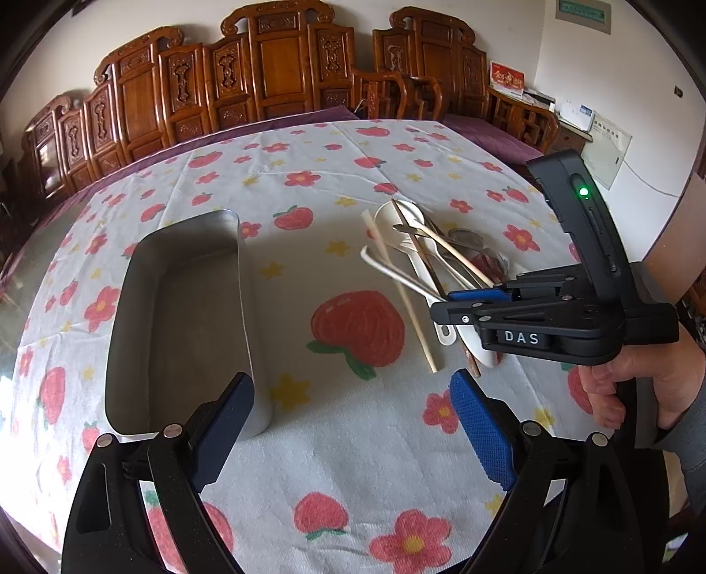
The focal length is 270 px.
Prompt: In this photo, does the tray seen at x=177, y=309 lie less than 0.4 metres from the point the shot was taken from? Answer yes or no.
Response: yes

Prompt: In this photo, does the spot at x=470, y=273 lie less than 0.49 metres from the point the shot was taken from? Answer yes or no.
Response: yes

Prompt: In this photo, does the spot at x=404, y=261 lie less than 0.6 metres from the point the shot was taken from? Answer yes or no.
Response: yes

Prompt: In this photo, does the spot at x=529, y=363 lie less than 0.28 metres from the point the shot was taken from? Answer yes or no.
Response: yes

Prompt: In this photo, does the spot at x=330, y=326 lie less than 0.5 metres from the point the shot was taken from? Answer yes or no.
Response: yes

Prompt: In this photo, does the spot at x=311, y=231 lie less than 0.7 metres from the point the shot was taken from? Answer yes or no.
Response: yes

